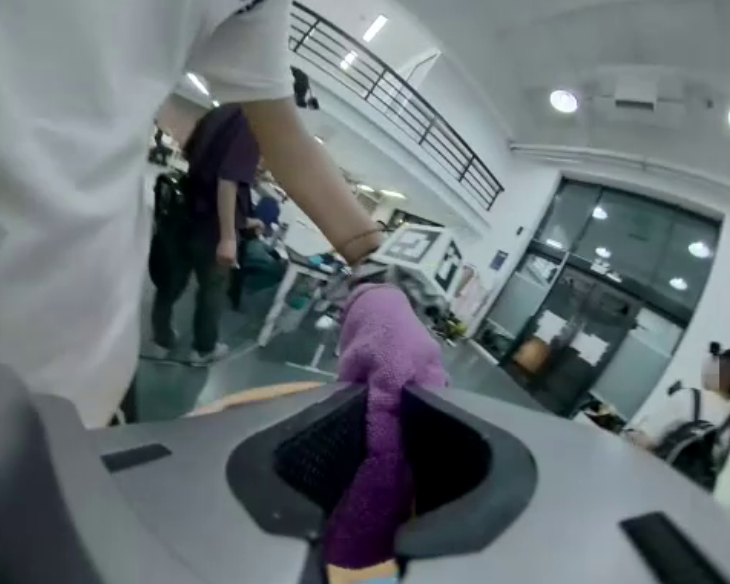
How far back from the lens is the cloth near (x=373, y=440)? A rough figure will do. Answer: I'd say 0.1 m.
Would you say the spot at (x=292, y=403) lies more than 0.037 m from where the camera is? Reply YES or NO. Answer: YES
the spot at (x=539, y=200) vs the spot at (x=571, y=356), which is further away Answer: I think the spot at (x=539, y=200).
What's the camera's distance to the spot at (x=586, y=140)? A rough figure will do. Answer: About 2.6 m from the camera.
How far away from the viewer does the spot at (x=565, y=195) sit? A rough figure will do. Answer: I'd estimate 3.5 m.
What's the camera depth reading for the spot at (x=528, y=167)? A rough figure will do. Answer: Somewhere near 4.0 m.
